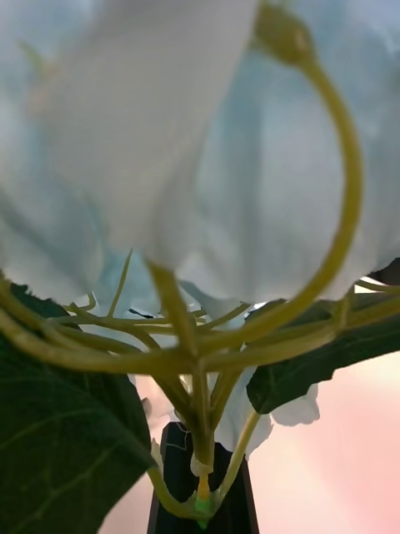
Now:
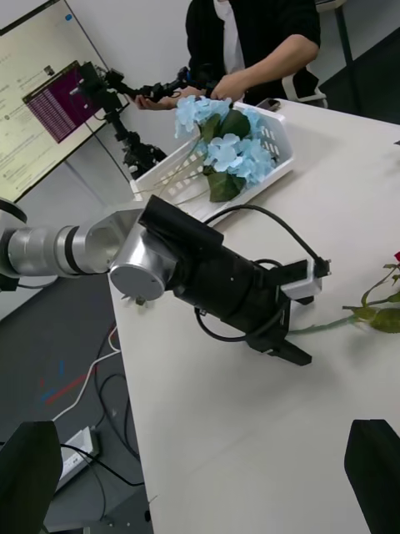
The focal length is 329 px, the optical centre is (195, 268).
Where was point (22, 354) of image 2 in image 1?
out of view
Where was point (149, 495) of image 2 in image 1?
out of view
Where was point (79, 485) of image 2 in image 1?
out of view
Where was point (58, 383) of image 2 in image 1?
out of view
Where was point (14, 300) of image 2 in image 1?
out of view
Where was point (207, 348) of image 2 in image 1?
out of view
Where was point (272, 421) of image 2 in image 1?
out of view
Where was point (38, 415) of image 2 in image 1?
out of view
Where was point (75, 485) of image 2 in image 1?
out of view
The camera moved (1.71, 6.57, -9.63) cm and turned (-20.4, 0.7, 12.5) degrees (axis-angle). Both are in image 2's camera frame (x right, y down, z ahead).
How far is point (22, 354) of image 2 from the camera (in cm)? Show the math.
In image 1: out of view, so can't triangulate
Estimated depth ≈ 232.0 cm
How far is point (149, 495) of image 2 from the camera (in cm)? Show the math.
In image 1: out of view, so can't triangulate
Estimated depth ≈ 44.2 cm
